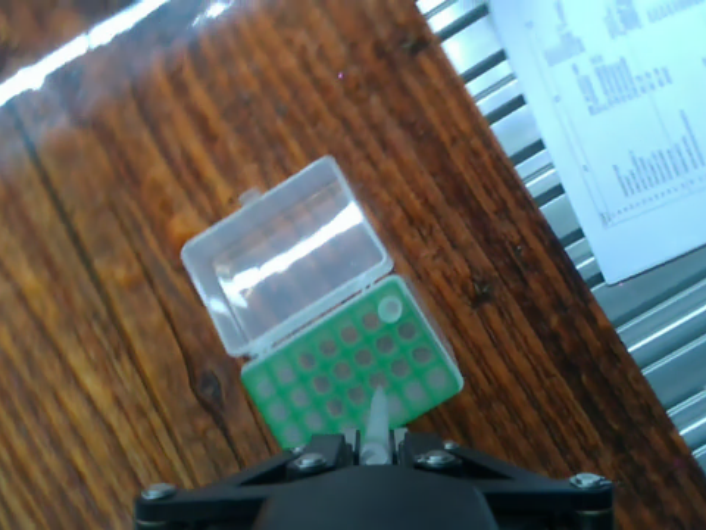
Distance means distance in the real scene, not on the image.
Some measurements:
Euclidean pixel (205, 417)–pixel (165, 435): 3.9 centimeters
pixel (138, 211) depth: 59.0 centimeters
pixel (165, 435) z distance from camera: 59.4 centimeters
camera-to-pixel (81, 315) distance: 60.1 centimeters
